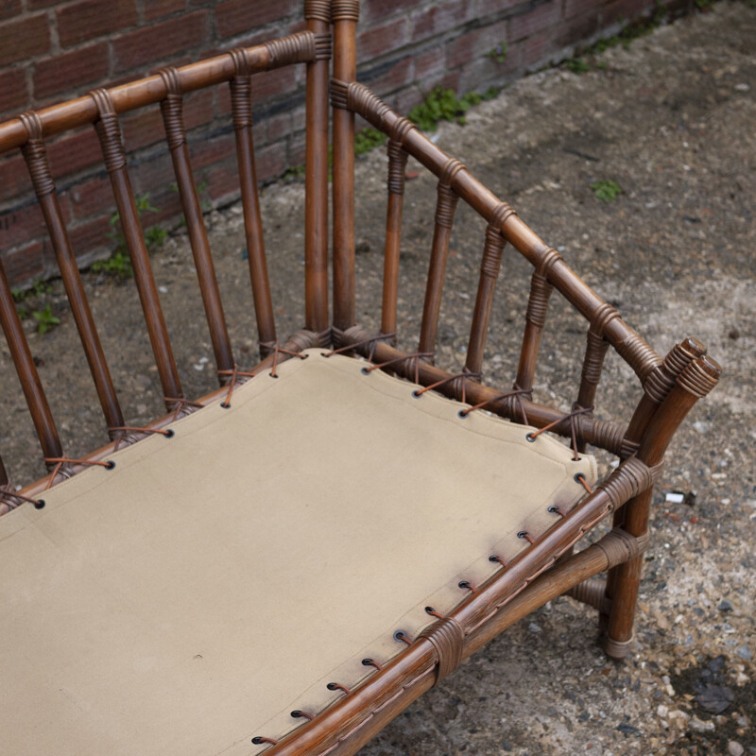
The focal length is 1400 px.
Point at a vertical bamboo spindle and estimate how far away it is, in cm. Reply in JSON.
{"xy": [68, 268], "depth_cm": 168.5}
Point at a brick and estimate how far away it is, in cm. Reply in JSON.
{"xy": [161, 41], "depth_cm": 230.9}
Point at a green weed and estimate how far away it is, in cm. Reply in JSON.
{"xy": [446, 107], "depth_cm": 296.9}
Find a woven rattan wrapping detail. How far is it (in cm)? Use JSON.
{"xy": [109, 131], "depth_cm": 167.5}
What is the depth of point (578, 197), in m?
2.780
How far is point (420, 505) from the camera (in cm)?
164.4
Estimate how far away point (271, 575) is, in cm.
157.8
